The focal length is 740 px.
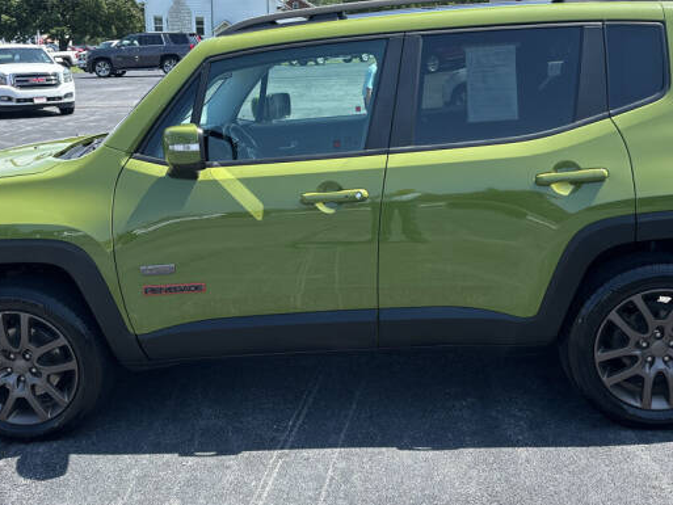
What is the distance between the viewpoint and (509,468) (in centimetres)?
312

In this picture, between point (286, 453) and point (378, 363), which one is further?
point (378, 363)

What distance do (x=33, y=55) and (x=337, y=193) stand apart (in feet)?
60.4

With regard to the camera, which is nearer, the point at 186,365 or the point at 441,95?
the point at 441,95

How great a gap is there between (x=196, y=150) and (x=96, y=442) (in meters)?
1.47

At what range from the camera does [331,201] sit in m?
3.12

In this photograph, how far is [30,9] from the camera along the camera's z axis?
62.7m

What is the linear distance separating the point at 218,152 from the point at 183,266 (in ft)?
1.74

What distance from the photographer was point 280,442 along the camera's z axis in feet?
11.2

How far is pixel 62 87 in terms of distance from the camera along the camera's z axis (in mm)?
18460

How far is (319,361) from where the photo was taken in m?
4.26

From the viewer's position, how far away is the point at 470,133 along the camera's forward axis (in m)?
3.18

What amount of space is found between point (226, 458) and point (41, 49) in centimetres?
1861

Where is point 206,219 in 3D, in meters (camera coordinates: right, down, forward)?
(-0.55, -0.14, 3.18)

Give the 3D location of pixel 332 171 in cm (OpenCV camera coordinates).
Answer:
(-2, -35, 315)

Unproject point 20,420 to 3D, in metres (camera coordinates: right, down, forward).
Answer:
(-1.47, 0.78, 3.53)

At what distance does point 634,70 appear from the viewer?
3.16m

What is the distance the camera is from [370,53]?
10.7 ft

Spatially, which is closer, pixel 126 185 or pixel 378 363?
pixel 126 185

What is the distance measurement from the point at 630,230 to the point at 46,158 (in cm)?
283

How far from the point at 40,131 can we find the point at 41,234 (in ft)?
44.0
